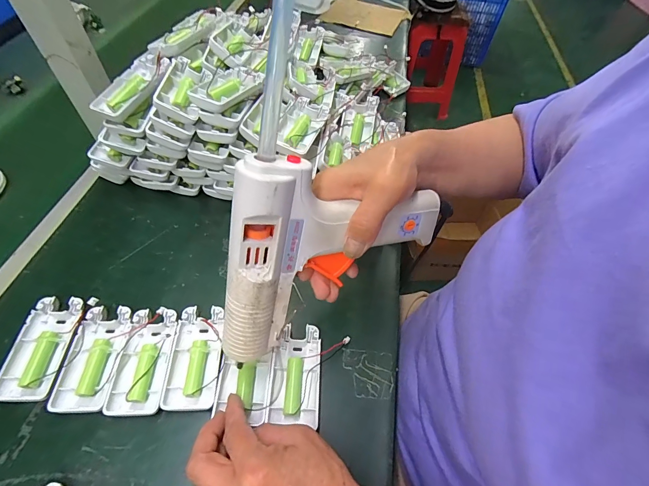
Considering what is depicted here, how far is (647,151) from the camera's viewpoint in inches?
6.93

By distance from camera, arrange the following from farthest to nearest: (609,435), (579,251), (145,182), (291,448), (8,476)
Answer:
(145,182) → (8,476) → (291,448) → (579,251) → (609,435)

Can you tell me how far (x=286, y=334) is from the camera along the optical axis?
1.097 feet

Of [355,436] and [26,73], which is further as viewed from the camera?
[26,73]

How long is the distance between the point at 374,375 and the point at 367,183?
7.54 inches

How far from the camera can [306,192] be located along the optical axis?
0.22 metres

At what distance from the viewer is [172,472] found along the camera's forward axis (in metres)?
0.27

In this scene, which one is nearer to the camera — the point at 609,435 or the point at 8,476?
the point at 609,435

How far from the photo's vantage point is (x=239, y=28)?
0.46m

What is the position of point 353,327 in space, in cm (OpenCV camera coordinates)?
(3.1, 8.8, 35.0)

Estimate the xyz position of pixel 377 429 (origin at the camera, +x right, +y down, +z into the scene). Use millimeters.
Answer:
(47, 164, 298)

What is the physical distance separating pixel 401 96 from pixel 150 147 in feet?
1.48

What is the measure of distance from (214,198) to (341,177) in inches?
9.96

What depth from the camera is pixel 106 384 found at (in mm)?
295

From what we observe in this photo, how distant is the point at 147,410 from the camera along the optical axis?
0.939 ft

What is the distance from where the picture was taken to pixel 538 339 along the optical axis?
0.20m

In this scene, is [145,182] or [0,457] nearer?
[0,457]

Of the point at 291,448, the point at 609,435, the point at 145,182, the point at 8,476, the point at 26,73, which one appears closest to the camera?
the point at 609,435

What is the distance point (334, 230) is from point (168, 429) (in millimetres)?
224

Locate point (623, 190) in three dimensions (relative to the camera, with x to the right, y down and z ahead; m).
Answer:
(0.160, -0.028, 0.181)

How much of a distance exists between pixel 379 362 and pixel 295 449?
0.13 m

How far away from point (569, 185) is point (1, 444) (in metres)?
0.47

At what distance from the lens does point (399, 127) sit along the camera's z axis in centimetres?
52.6
